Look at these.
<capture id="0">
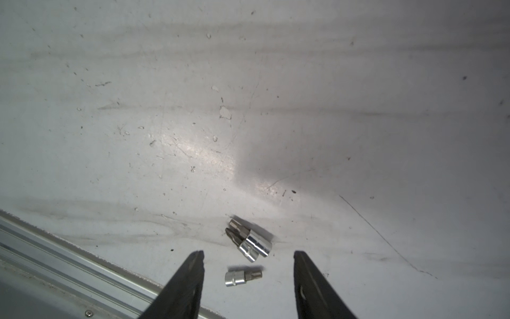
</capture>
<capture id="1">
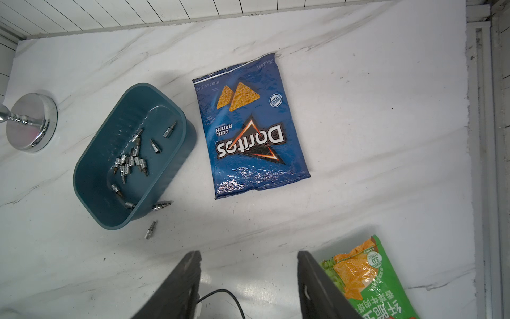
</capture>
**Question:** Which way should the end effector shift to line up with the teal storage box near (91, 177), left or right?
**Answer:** left

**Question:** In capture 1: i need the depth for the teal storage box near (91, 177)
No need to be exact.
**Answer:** about 15 inches

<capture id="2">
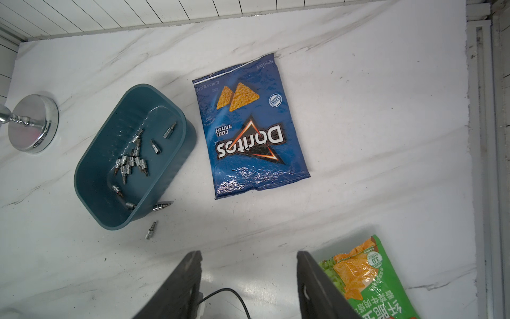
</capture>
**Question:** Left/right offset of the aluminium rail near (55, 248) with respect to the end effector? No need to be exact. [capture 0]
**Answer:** left by 8 inches

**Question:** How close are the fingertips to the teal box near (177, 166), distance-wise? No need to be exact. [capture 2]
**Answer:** about 11 inches

